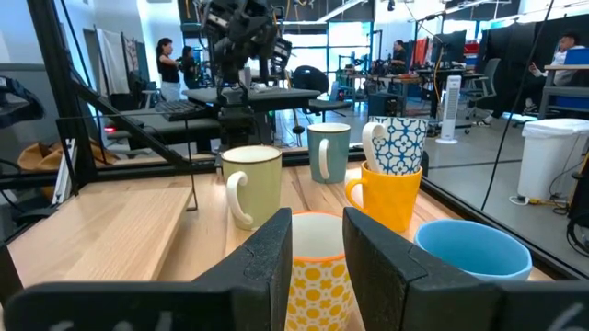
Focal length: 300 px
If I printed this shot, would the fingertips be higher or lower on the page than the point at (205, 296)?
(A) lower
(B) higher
(B) higher
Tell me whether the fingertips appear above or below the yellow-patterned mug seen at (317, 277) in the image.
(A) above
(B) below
(A) above
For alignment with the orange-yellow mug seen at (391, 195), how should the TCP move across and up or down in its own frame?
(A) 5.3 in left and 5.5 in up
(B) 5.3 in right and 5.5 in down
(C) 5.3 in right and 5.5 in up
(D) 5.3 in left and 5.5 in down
(B) 5.3 in right and 5.5 in down
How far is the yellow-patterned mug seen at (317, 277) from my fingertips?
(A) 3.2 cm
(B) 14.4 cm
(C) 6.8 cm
(B) 14.4 cm
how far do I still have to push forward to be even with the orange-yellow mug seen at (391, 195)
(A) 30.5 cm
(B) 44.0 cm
(A) 30.5 cm
